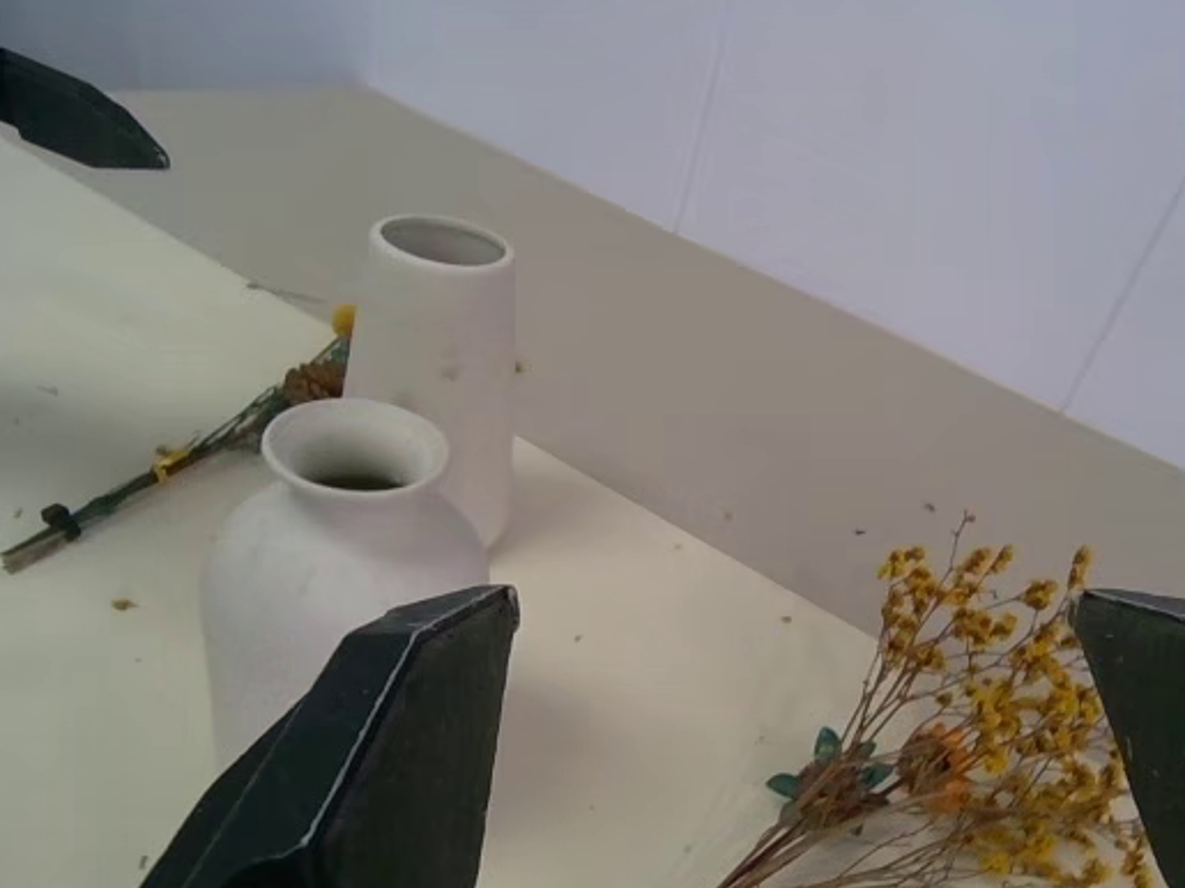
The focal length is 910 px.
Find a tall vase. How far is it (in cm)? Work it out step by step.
Pixel: (355, 537)
Edge pixels: (203, 626), (447, 453)
Size in pixels = sqrt((447 - 203)**2 + (626 - 453)**2) = 299 px
Actual size ~ 8.6 cm
Distance from the camera = focal length * actual size / size in pixels = 910 * 8.6 / 299 = 26.2 cm
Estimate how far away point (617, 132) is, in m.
0.836
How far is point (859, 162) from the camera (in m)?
0.751
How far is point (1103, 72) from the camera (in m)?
0.644
